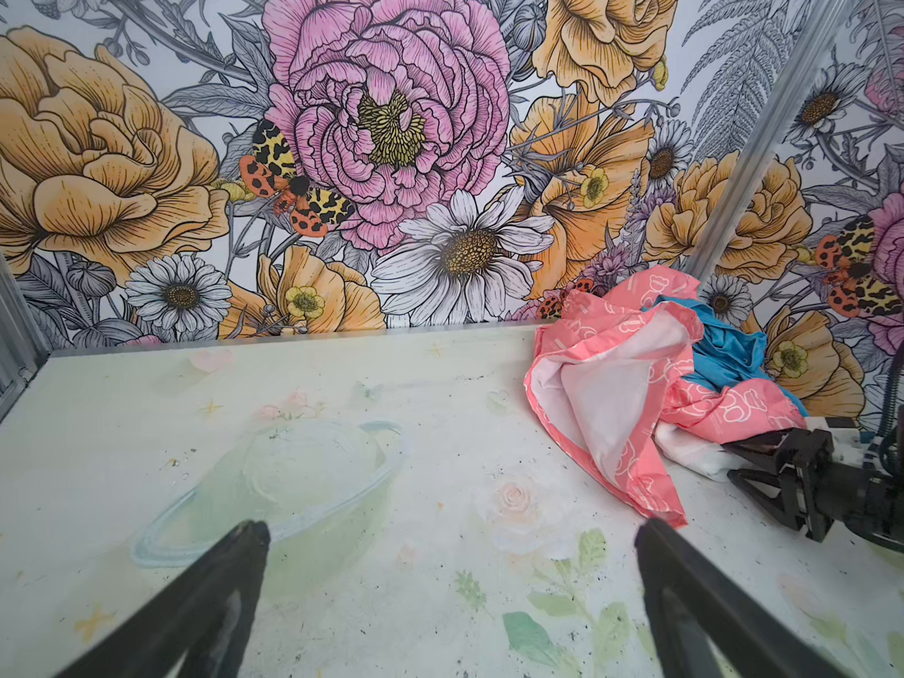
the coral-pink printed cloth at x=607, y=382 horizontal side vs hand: right
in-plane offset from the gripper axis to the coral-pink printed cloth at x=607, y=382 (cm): right: 19.8 and down: 18.4
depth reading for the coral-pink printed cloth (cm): 47.7
